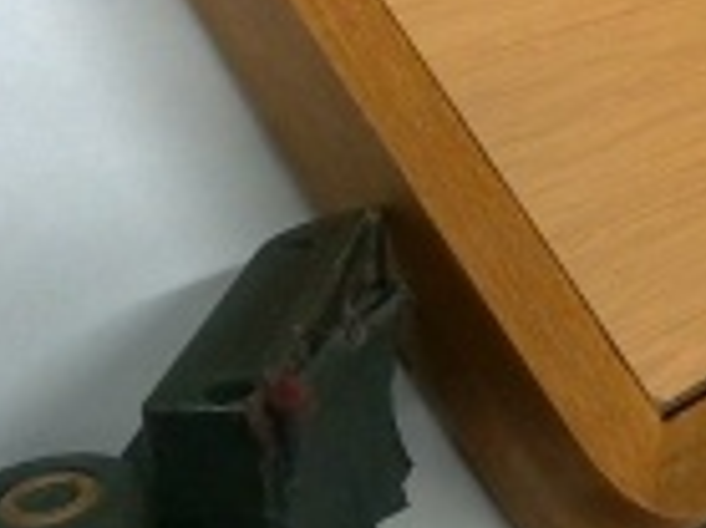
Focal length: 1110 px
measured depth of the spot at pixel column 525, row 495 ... 0.103 meters
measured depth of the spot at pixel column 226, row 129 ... 0.126 meters
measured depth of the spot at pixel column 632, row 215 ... 0.091 meters
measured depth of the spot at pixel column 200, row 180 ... 0.122 meters
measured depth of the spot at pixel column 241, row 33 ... 0.115 meters
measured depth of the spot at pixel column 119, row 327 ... 0.112 meters
